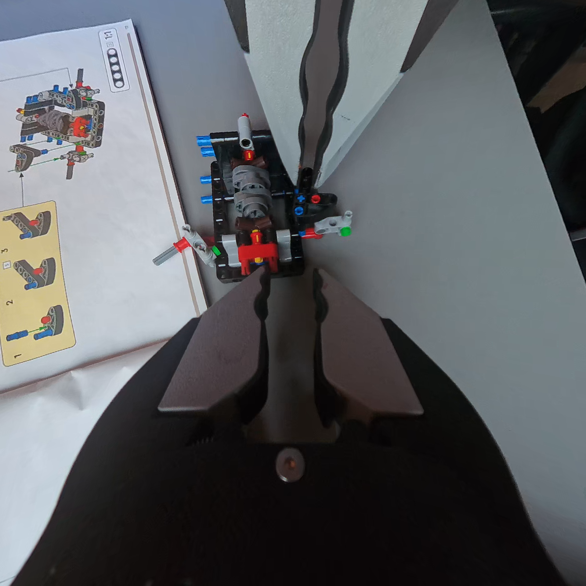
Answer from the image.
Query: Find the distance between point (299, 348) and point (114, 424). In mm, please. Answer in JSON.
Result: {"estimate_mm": 106}
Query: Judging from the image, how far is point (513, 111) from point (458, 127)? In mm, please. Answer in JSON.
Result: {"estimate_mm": 53}
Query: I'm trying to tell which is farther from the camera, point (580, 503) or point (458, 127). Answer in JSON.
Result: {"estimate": "point (458, 127)"}
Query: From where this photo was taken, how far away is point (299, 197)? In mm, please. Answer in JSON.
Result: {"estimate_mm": 135}
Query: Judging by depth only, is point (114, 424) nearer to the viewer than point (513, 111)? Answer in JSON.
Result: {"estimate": true}
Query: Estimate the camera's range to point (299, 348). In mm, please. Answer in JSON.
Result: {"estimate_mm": 155}
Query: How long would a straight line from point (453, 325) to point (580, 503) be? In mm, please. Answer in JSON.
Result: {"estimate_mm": 121}
